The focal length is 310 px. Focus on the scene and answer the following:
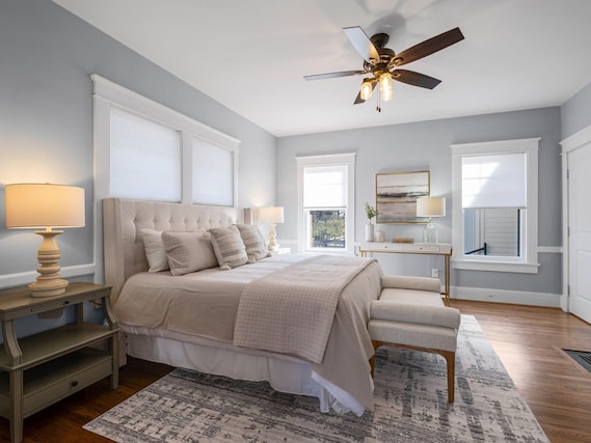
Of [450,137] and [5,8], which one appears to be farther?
[450,137]

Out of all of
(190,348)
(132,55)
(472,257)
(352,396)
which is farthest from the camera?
(472,257)

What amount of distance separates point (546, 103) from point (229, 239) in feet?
14.9

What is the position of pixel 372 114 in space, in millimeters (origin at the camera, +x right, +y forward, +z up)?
(1143, 4580, 1589)

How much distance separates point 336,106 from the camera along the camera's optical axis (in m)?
4.22

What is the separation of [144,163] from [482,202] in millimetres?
4560

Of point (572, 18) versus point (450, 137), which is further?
point (450, 137)

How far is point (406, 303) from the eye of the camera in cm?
224

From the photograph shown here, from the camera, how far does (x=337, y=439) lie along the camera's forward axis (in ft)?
5.53

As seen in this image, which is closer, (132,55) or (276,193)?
(132,55)

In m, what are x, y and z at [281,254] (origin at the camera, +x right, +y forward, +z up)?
(-0.17, 4.02, -0.43)

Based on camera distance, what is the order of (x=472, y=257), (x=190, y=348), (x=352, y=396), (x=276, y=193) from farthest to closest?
(x=276, y=193) > (x=472, y=257) > (x=190, y=348) > (x=352, y=396)

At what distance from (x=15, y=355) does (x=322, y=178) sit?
15.1ft

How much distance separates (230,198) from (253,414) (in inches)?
120

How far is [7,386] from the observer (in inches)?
70.2

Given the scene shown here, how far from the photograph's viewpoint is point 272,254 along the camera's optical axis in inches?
160

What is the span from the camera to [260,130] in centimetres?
519

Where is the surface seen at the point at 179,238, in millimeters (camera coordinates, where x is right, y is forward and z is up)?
(-1033, 2763, -147)

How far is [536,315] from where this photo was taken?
12.6 feet

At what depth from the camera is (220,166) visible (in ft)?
13.9

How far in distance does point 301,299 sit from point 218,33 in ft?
7.55

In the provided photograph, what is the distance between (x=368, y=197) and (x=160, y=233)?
3442 millimetres

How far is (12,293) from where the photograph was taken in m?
2.01
